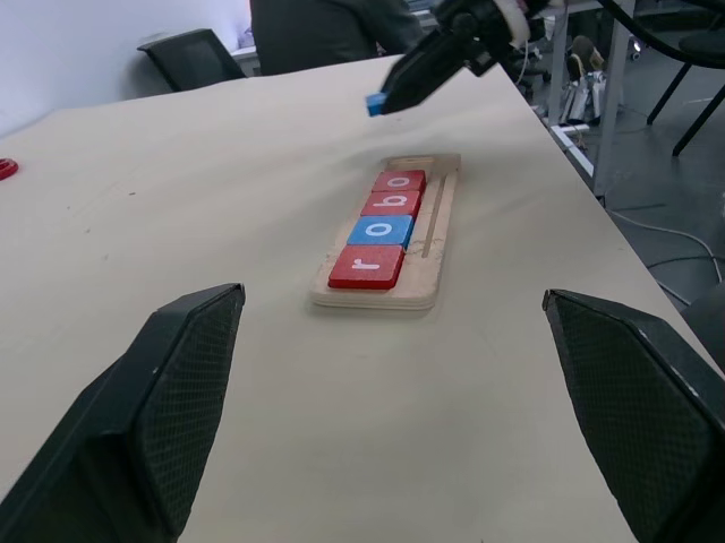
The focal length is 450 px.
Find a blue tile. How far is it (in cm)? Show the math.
Pixel: (374, 231)
Edge pixels: (354, 229), (412, 231)
Span in pixels = sqrt((412 - 354)**2 + (231 - 229)**2) = 58 px
Actual span ~ 3.1 cm
Depth = focal length * actual span / span in pixels = 450 * 3.1 / 58 = 24.1 cm
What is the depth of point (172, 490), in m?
0.065
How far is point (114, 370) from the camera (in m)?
0.064
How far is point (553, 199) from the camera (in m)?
0.256
